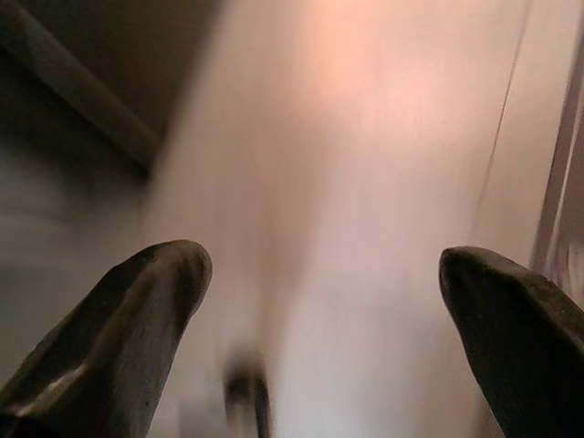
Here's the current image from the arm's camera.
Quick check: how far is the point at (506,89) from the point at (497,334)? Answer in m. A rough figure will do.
0.82
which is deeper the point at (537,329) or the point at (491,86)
point at (491,86)
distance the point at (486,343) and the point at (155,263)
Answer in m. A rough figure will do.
0.08
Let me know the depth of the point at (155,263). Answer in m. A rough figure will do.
0.08
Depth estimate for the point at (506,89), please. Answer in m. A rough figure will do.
0.74
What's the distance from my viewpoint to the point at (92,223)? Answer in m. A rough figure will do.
0.81
